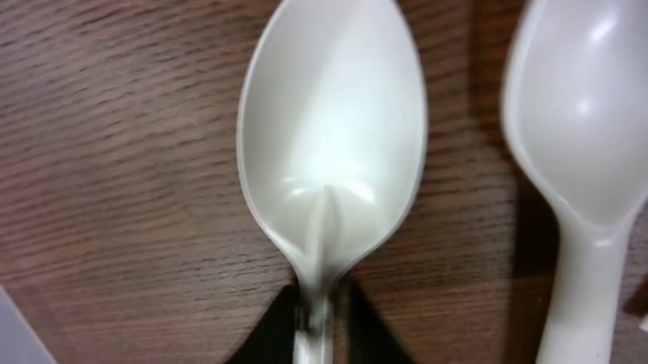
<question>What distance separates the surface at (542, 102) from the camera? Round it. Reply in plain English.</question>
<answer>The camera is 7 cm from the surface at (542, 102).</answer>
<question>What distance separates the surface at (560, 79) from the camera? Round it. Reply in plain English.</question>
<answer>The camera is 6 cm from the surface at (560, 79).</answer>
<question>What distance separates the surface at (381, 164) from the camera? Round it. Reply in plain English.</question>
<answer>The camera is 8 cm from the surface at (381, 164).</answer>
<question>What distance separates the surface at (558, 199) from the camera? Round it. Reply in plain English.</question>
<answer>The camera is 7 cm from the surface at (558, 199).</answer>
